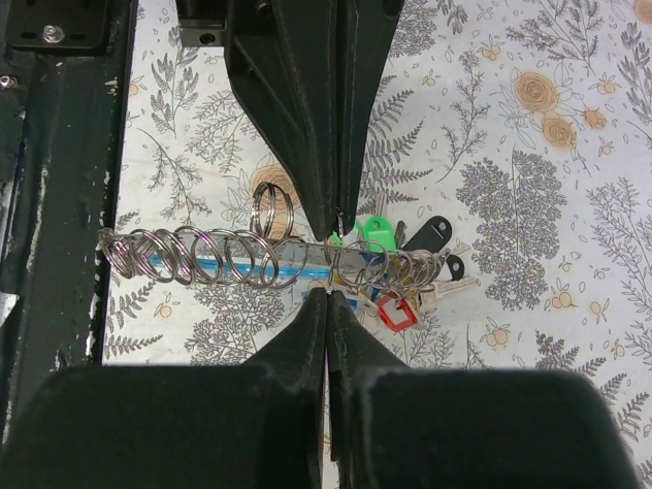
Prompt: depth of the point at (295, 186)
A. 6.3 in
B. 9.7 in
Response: A.

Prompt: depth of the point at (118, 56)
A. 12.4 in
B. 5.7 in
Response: A.

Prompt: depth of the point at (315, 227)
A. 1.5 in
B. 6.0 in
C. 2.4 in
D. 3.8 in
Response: B.

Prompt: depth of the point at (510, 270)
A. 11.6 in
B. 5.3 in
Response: A.

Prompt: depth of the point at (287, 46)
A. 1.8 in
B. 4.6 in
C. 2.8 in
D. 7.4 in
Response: B.

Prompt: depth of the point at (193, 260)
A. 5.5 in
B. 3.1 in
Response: A.

